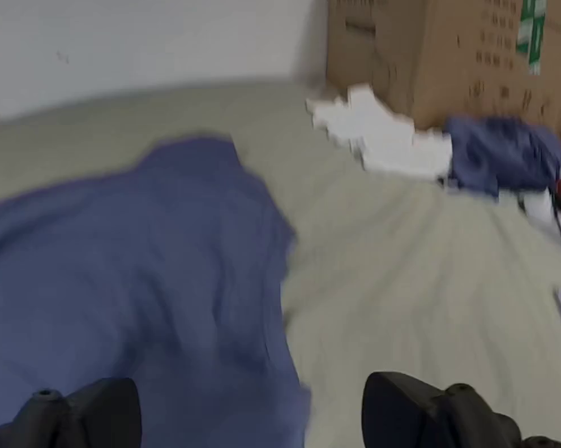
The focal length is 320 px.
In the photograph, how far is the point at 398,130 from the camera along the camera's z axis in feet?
1.763

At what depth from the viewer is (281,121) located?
0.674 m

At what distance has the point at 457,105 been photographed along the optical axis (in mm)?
552

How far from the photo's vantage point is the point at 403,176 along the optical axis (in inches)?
19.52

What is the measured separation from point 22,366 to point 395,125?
64.0cm

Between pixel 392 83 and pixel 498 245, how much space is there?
40.0 cm

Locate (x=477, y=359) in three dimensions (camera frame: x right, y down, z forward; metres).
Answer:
(0.185, 0.123, 0.247)

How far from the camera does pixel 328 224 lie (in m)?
0.395

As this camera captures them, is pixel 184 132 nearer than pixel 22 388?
No

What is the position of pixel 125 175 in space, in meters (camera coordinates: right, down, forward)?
(-0.249, -0.080, 0.478)

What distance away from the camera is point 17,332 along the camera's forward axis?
0.242 m

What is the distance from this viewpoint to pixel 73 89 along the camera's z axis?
37.07 inches

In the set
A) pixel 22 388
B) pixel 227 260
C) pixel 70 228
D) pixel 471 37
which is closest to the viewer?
pixel 22 388

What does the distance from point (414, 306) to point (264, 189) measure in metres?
0.253

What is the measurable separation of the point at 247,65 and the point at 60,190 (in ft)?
2.609

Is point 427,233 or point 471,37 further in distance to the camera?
point 471,37

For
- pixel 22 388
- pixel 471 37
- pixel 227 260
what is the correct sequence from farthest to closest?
1. pixel 471 37
2. pixel 227 260
3. pixel 22 388

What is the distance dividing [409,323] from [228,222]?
0.775 ft

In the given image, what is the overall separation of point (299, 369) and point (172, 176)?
0.352 m

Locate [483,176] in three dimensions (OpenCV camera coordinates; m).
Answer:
(0.353, -0.083, 0.489)

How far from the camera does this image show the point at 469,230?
39.5 centimetres

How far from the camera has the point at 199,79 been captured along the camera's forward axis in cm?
102.3
